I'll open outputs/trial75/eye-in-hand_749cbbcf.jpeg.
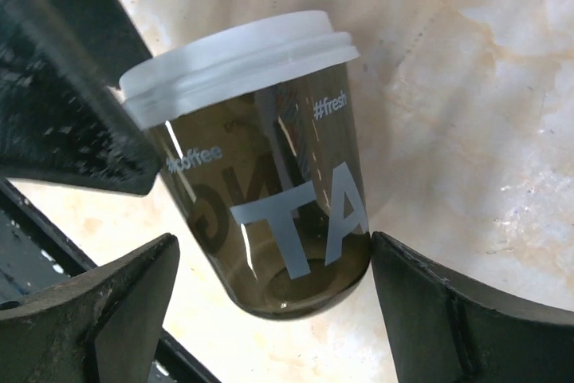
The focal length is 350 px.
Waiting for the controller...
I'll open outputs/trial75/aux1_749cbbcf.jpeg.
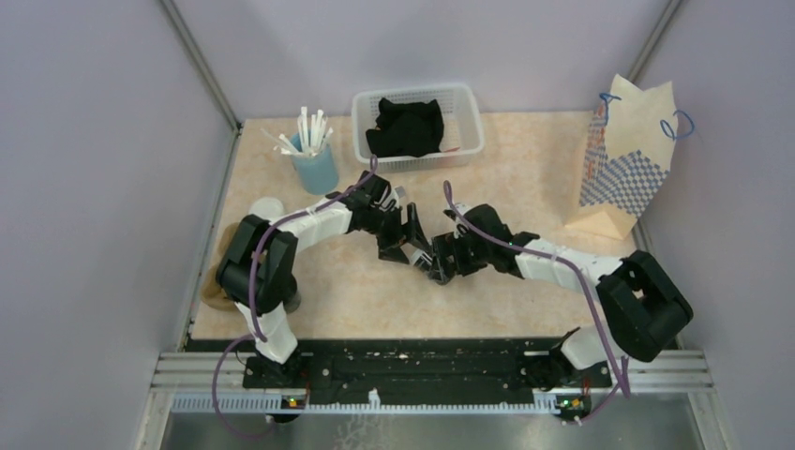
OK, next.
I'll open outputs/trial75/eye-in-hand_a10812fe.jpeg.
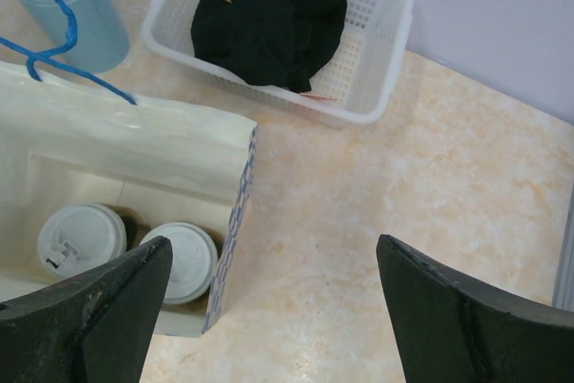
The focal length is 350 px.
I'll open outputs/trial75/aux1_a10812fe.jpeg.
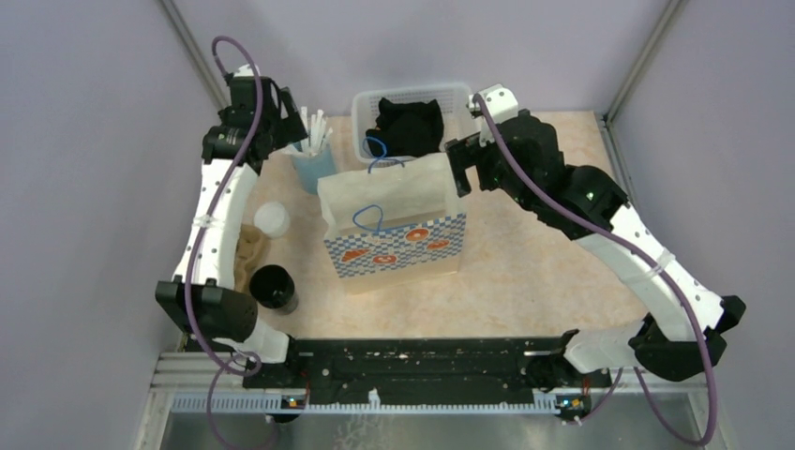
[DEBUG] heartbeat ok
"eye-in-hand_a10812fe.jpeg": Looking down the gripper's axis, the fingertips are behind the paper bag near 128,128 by 6.3 inches.
